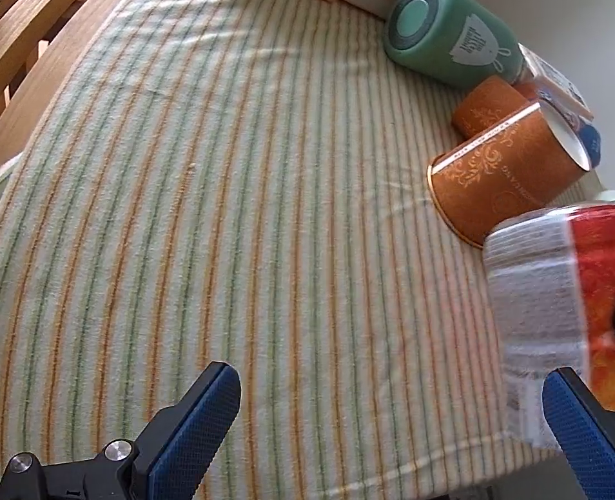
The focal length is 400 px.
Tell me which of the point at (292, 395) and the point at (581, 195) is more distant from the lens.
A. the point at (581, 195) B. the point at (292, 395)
A. the point at (581, 195)
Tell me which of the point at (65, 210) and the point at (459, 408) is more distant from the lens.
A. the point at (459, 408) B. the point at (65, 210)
A. the point at (459, 408)
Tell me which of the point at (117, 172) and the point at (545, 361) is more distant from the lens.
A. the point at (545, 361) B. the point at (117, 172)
B. the point at (117, 172)
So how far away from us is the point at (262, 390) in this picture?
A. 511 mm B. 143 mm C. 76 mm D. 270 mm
B. 143 mm
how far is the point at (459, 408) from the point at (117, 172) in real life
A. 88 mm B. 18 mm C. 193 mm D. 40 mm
C. 193 mm
